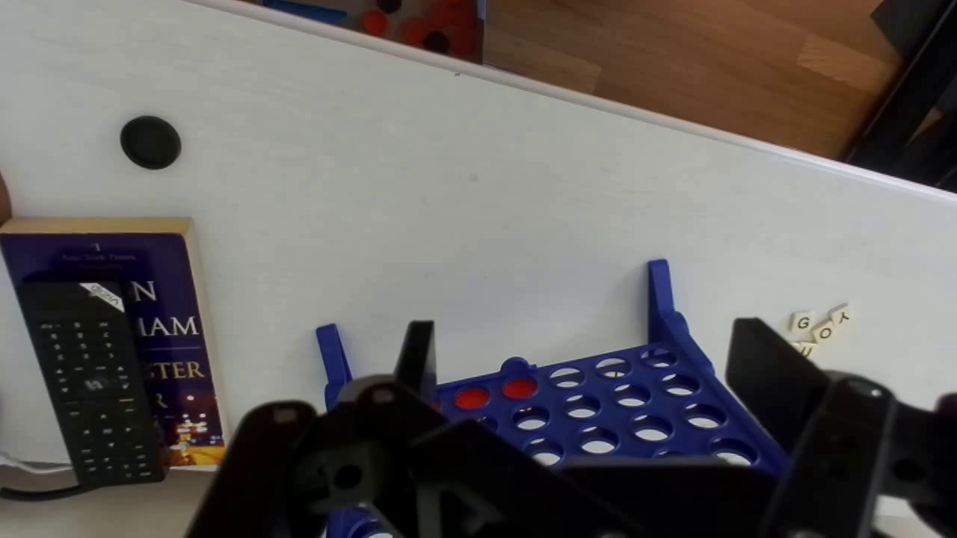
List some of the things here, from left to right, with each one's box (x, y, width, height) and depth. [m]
purple paperback book: [0, 218, 227, 250]; 0.344 m
black remote control: [17, 282, 151, 205]; 0.331 m
black round disc: [120, 116, 61, 54]; 0.336 m
blue connect four board: [316, 260, 471, 278]; 0.367 m
black round disc: [423, 31, 27, 23]; 0.723 m

